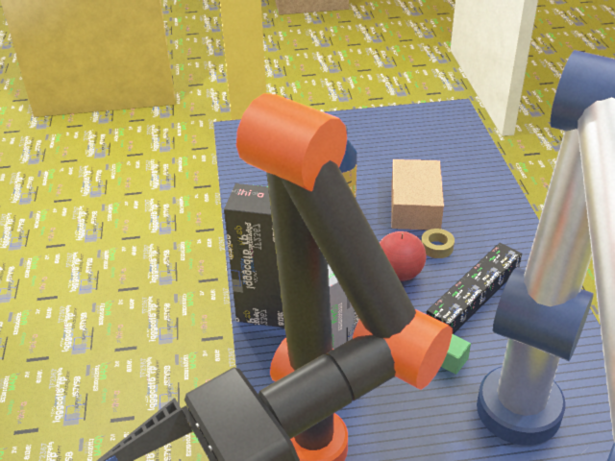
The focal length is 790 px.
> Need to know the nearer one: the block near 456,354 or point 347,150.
The block near 456,354.
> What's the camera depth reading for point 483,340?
115.1 centimeters.
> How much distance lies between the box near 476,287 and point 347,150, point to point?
30.9 centimeters.
